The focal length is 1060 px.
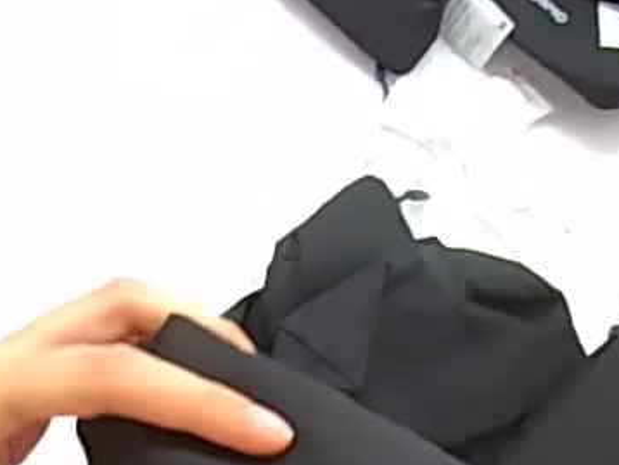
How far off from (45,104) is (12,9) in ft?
0.222

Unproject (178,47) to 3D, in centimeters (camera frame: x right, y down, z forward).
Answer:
(-8.3, -11.7, 66.8)

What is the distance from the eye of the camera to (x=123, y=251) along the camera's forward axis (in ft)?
2.137

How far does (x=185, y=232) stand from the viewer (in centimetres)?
64.8

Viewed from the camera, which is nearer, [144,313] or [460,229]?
[144,313]

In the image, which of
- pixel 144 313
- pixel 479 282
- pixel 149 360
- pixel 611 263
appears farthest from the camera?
pixel 611 263

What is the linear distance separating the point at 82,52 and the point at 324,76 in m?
0.155

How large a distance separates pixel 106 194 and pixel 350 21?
18.5 cm

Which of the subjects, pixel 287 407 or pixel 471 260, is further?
pixel 471 260

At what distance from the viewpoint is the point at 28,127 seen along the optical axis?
659mm

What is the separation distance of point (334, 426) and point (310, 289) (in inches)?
10.05

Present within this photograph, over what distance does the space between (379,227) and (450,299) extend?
53 mm

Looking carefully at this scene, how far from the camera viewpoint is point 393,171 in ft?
2.068

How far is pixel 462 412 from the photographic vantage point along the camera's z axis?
52.5 cm

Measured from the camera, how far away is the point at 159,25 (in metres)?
0.673

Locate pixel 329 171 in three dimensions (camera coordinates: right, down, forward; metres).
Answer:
(0.012, -0.036, 0.636)

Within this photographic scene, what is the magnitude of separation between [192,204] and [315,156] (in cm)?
8.1

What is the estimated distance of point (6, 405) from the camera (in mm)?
266

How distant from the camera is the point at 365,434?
0.883ft

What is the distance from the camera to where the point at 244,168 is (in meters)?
0.647

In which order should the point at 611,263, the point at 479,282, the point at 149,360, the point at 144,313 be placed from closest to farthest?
the point at 149,360, the point at 144,313, the point at 479,282, the point at 611,263

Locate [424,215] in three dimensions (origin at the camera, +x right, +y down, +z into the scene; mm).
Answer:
(68, -10, 623)
